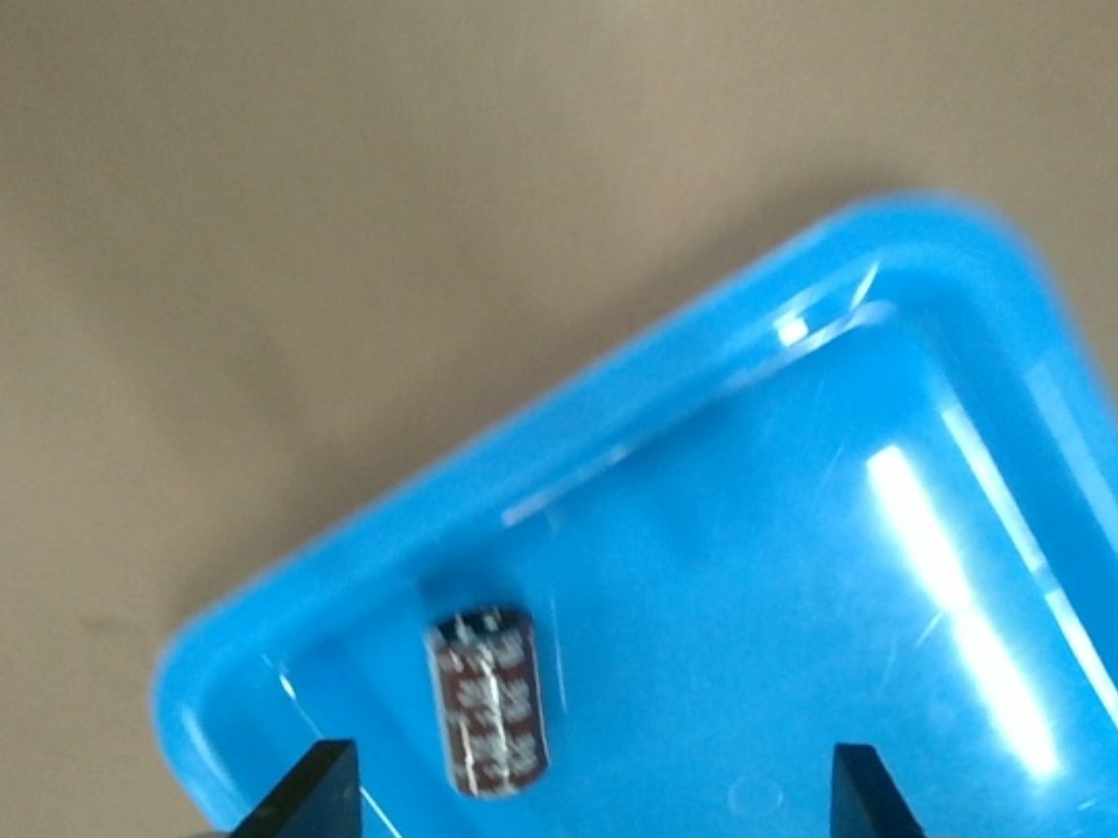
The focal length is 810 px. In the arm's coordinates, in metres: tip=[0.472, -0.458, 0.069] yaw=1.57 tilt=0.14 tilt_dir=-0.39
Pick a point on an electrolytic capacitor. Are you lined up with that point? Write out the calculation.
Electrolytic capacitor: at (489, 702)
Going straight down, the gripper lands at: (624, 643)
Offset right in the image ≈ -0.034 m
Offset up in the image ≈ -0.006 m
Image right, in the arm's axes = (cos(yaw), sin(yaw)) = (cos(1.57), sin(1.57)) = (0.001, 1.000)
Image up, in the arm's axes = (-sin(yaw), cos(yaw)) = (-1.000, 0.001)
Move = offset right × image right + offset up × image up = -0.034 × (0.001, 1.000) + (-0.006) × (-1.000, 0.001) = (0.006, -0.034) m
New position = tip + move = (0.472, -0.458) + (0.006, -0.034) = (0.478, -0.492) m
Length of the move = √(0.006² + (-0.034)²) = 0.035 m
Lined up (within 0.02 m)? 0.035 ≥ 0.02, so no
